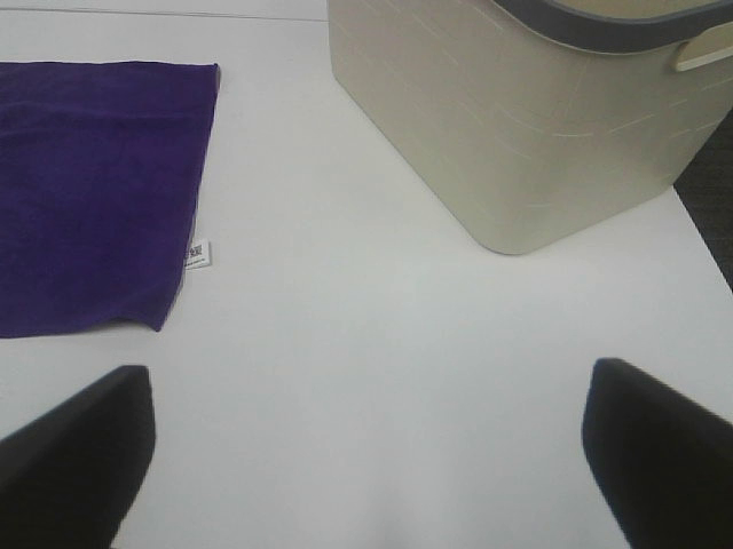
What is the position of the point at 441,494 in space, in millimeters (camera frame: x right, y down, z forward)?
(43, 140, 335)

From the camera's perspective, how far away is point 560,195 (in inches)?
15.61

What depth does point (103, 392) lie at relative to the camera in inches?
4.04

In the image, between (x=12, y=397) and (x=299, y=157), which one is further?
(x=299, y=157)

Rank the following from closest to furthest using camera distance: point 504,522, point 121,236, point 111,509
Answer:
1. point 111,509
2. point 504,522
3. point 121,236

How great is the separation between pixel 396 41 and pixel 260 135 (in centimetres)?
15.6

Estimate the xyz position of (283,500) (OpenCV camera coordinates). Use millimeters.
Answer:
(-48, 141, 330)

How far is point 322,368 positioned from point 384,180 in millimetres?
187

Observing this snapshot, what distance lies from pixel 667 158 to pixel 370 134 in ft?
0.81

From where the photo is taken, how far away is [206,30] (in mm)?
628

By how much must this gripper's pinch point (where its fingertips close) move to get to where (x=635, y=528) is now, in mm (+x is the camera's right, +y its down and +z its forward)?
(48, 18, -17)

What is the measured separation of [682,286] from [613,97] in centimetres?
18.4

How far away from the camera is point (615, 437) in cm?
10.8

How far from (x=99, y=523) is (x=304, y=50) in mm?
578

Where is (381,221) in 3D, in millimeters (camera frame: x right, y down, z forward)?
(12, -27, 466)

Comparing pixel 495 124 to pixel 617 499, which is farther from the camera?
pixel 495 124

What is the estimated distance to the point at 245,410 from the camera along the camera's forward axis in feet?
1.19

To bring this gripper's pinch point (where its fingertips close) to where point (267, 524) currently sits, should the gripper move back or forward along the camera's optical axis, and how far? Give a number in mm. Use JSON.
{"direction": "forward", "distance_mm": 201}

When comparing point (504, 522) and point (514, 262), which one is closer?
point (504, 522)

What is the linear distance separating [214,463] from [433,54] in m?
0.30

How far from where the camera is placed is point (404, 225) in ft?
1.52

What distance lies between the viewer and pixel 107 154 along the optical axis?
1.602 ft

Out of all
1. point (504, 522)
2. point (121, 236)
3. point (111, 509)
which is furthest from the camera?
point (121, 236)

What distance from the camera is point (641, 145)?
402mm

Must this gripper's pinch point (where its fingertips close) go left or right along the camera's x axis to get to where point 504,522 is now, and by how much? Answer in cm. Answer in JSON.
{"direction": "right", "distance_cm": 7.8}

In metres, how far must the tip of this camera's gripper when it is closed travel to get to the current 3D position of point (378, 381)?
0.26

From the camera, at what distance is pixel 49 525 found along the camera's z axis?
0.08 meters
